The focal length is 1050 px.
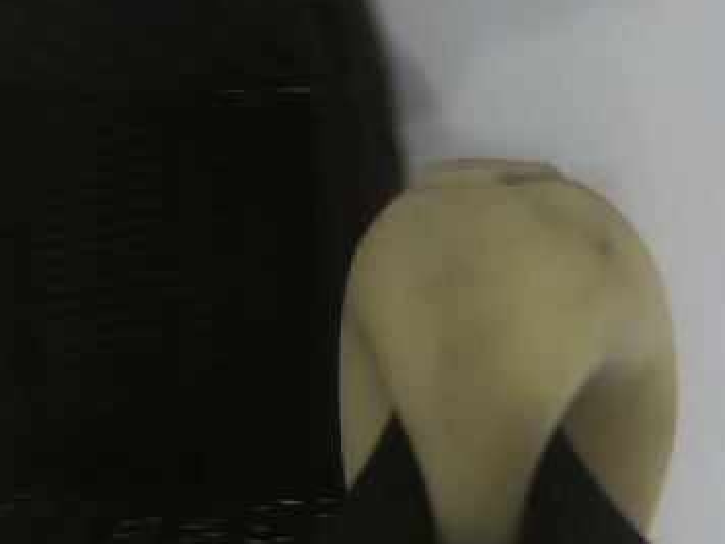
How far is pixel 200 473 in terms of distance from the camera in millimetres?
336

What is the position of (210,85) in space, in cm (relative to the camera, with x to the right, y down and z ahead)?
(-4.7, -5.8, 32.6)

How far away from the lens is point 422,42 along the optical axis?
0.309 meters

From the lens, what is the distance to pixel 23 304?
0.356m

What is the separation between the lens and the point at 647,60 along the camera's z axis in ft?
0.965

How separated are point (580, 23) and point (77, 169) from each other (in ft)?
0.549

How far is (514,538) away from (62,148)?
290 millimetres

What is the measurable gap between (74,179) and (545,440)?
0.275 meters

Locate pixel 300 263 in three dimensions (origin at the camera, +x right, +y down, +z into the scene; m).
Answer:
(-0.019, -0.003, 0.327)

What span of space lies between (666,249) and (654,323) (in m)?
0.022

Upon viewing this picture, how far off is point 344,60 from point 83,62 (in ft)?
0.405

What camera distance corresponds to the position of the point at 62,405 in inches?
13.90

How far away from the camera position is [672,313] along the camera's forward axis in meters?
0.296

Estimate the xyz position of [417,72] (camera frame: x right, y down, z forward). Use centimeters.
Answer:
(1.6, -5.9, 30.9)

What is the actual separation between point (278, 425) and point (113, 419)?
0.056 metres

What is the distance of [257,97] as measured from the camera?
1.069 ft

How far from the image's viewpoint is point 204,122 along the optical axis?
0.334m

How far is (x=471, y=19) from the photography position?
1.006 ft
